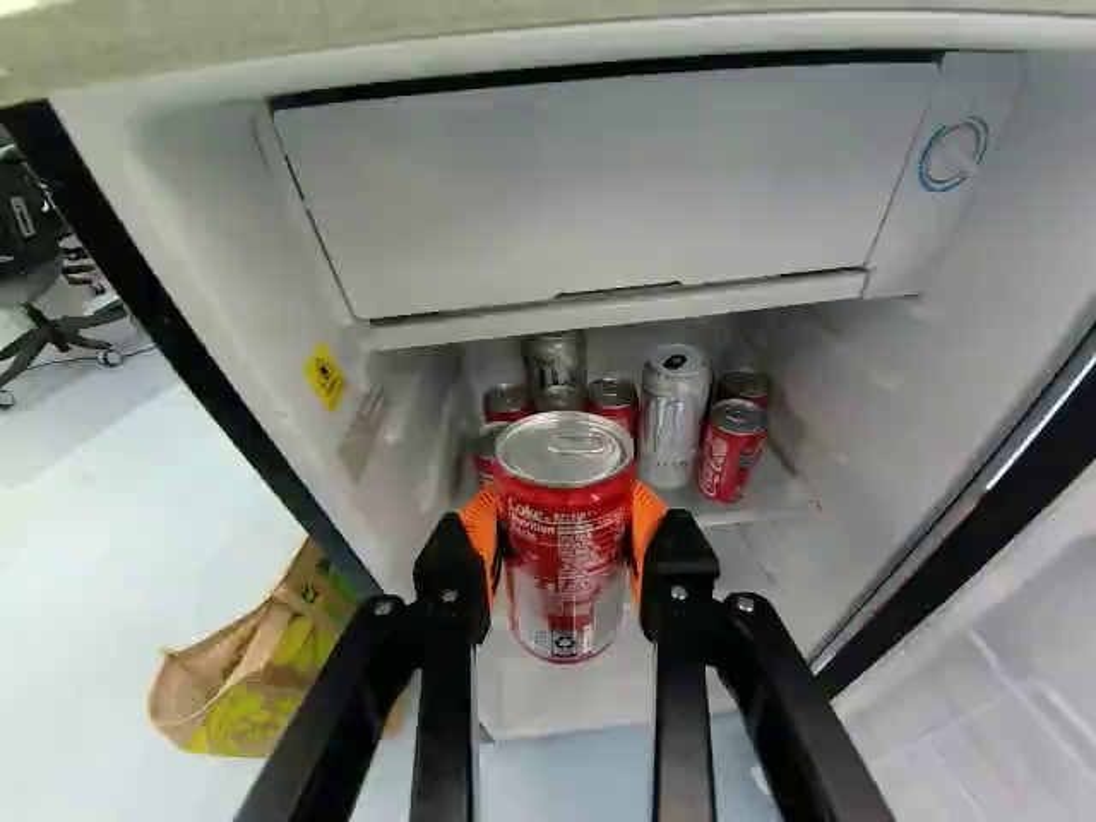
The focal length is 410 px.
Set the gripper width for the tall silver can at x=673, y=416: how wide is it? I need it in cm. 5.7 cm
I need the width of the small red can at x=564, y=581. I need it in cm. 4.4 cm
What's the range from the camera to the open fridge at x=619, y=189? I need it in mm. 215 mm
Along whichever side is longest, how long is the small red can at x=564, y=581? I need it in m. 0.111 m
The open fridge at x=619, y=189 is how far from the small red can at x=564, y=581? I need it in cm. 19.6 cm
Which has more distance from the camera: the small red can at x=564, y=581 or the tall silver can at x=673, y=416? the tall silver can
